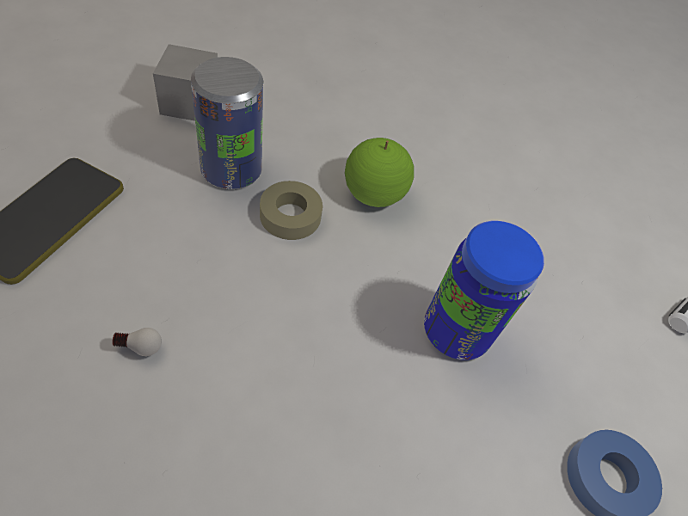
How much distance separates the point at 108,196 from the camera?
558 millimetres

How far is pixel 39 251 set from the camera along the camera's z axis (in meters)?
0.511

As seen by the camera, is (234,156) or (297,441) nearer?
(297,441)

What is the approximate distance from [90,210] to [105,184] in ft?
0.116

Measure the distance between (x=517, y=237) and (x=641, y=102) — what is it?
19.70 inches

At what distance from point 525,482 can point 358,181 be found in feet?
1.029

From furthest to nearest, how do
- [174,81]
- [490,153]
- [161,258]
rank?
[490,153], [174,81], [161,258]

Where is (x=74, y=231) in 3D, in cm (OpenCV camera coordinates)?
(-25.7, -2.5, 53.2)

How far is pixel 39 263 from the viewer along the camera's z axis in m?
0.508

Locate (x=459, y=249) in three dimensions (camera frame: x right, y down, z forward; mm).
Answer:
(92, -7, 444)

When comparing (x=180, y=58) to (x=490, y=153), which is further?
(x=490, y=153)

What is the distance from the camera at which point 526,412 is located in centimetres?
49.0

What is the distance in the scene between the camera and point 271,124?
0.663 metres

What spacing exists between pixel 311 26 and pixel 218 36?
0.135 m

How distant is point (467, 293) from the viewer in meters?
0.434

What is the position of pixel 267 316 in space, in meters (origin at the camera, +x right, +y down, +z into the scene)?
(-0.070, 0.053, 0.512)

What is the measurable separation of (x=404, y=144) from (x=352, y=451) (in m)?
0.374

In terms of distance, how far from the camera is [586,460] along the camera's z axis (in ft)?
1.480

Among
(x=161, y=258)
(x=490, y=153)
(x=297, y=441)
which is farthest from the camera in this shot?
(x=490, y=153)

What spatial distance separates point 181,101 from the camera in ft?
2.062

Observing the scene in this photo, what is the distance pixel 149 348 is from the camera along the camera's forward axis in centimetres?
45.9

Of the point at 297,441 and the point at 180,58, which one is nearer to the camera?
the point at 297,441

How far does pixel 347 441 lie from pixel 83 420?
0.209m
